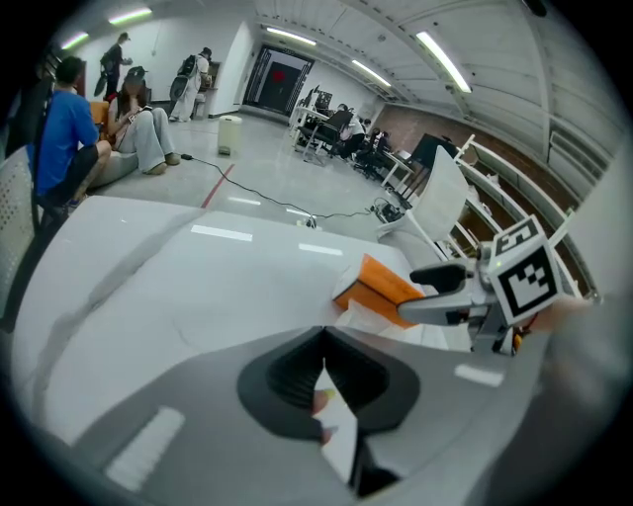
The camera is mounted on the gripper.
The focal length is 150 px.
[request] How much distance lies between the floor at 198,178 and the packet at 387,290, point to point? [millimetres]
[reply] ~1430 millimetres
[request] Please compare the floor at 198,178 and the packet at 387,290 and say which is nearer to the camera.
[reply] the packet
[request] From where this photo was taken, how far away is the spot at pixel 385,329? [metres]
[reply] ~0.226 metres
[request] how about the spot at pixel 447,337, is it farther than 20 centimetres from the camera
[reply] yes
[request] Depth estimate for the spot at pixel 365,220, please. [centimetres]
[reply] ~160.5 centimetres
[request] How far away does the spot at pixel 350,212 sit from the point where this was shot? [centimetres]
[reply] ~156.1 centimetres
